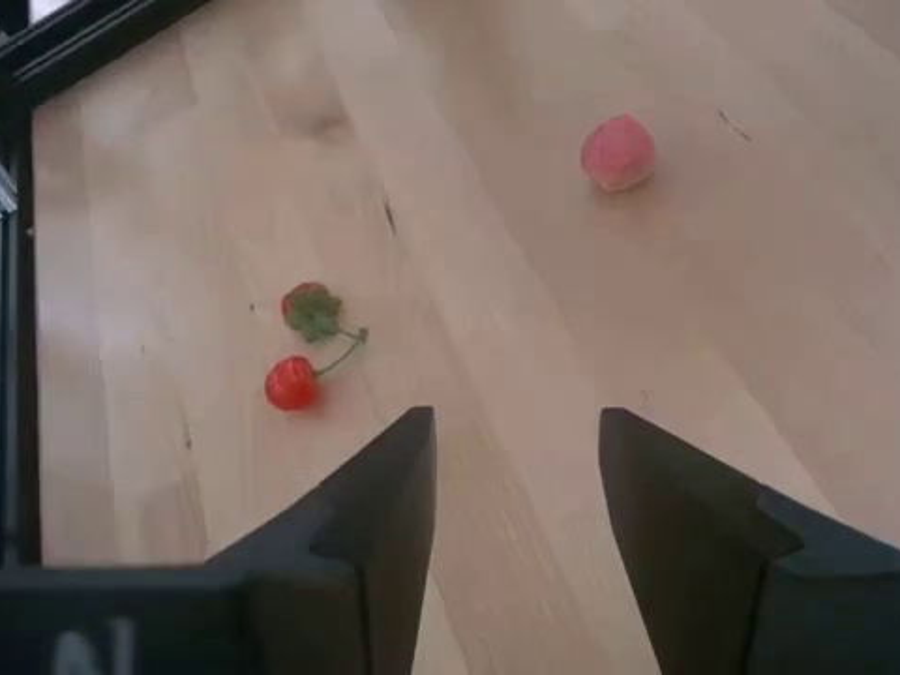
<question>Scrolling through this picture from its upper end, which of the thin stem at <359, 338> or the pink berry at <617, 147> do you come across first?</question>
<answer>the pink berry</answer>
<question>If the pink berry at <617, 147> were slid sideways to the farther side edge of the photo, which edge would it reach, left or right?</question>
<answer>left</answer>
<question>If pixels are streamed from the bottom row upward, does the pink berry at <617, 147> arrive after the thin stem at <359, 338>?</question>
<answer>yes</answer>
